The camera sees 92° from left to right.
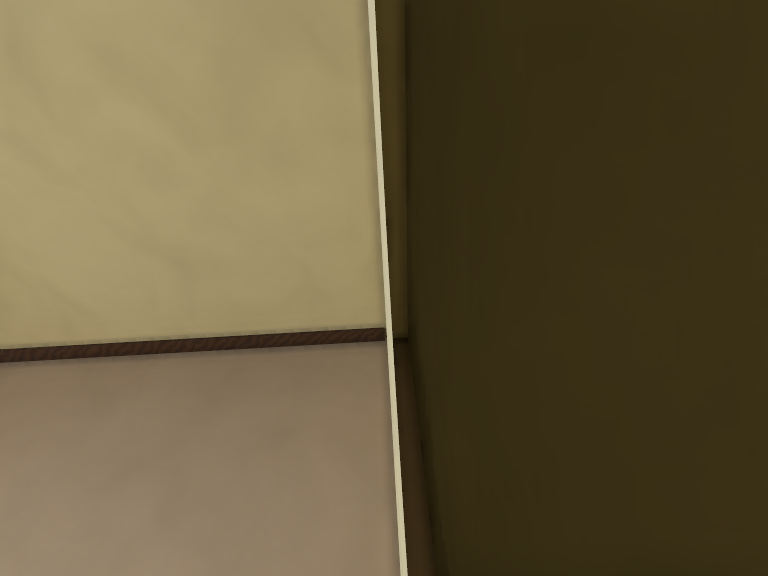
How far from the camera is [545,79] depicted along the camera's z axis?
0.701 ft

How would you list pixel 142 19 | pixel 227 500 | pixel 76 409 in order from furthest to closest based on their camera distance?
pixel 76 409, pixel 227 500, pixel 142 19

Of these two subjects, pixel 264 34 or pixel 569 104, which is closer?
pixel 569 104

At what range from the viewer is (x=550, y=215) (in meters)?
0.22

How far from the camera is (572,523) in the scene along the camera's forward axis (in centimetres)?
21.2

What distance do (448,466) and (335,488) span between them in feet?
2.33

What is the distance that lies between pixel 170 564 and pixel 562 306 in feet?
4.58

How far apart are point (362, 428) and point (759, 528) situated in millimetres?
1400

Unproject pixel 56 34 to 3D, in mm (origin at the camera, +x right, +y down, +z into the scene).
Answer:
(-903, -699, 1017)

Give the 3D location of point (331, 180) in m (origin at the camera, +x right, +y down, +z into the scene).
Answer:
(-0.184, -0.377, 1.296)

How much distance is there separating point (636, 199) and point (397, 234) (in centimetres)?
130.4

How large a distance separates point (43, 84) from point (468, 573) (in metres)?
1.62

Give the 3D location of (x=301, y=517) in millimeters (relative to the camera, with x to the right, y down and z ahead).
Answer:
(-262, 729, 1172)

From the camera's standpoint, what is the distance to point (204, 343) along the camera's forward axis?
173.8cm

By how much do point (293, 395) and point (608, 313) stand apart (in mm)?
1523

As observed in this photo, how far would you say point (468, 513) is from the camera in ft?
1.70

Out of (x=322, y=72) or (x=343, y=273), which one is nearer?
(x=322, y=72)

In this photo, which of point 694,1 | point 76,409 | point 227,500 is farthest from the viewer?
point 76,409

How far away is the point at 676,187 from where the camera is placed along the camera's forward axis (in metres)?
0.12

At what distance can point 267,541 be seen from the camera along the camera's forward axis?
112.3 centimetres

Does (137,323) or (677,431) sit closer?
(677,431)

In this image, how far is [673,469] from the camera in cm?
13.3

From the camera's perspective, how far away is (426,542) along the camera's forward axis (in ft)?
3.62
